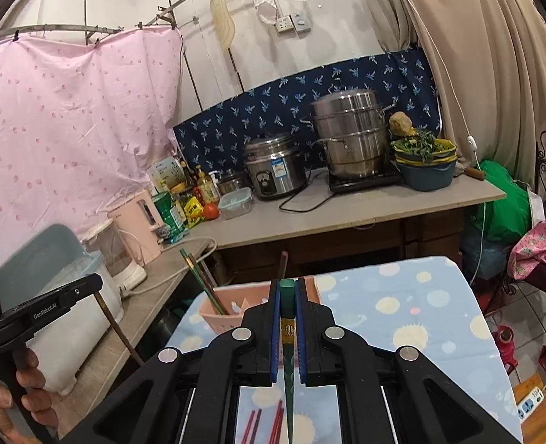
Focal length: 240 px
how far away is the surface at (311,409) from the camera in this shot
Use a full sentence.

The camera depth at the surface at (311,409) is 10.7 in.

Depth ordering question: the surface at (442,104) in front of the surface at (259,38) relative to the camera? Yes or no?

yes

The surface at (181,365) or the surface at (250,239), which one's closer? Use a full sentence.

Between the surface at (250,239) and the surface at (181,365), the lens is nearest to the surface at (181,365).

I'd like to know which is nearer the camera: the surface at (309,95) or the surface at (331,337). Use a full sentence.

Comparing the surface at (309,95) with the surface at (331,337), the nearer to the camera is the surface at (331,337).

